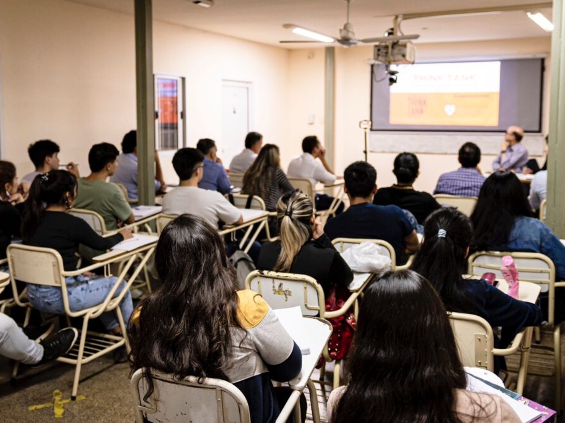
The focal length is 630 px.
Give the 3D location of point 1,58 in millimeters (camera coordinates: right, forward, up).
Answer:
(-2498, 5606, 1362)

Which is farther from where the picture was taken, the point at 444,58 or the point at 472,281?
the point at 444,58

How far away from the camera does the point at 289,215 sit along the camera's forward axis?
9.17 ft

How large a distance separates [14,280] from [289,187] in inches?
103

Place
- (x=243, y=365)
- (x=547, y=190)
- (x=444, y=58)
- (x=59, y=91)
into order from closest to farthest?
(x=243, y=365) < (x=547, y=190) < (x=59, y=91) < (x=444, y=58)

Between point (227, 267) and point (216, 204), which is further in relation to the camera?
point (216, 204)

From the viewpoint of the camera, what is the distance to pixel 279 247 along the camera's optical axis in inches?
113

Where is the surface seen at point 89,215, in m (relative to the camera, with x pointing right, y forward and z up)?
(-1.27, 4.15, -0.03)

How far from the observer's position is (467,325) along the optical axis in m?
2.15

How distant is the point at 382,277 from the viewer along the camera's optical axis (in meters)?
1.45

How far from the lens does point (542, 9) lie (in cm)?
654

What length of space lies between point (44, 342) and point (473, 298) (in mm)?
2207

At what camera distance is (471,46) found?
376 inches

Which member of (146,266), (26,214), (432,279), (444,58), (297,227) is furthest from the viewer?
(444,58)

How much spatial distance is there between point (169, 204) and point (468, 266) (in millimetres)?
2195

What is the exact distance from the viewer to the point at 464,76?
9688 millimetres

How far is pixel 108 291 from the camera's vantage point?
3.49 m

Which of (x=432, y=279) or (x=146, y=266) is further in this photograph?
(x=146, y=266)

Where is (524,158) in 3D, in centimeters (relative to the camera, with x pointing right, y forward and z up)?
(297, 763, 65)

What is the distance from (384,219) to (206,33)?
226 inches

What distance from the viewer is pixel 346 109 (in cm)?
1060

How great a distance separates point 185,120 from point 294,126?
305cm

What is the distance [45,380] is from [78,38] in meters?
4.08
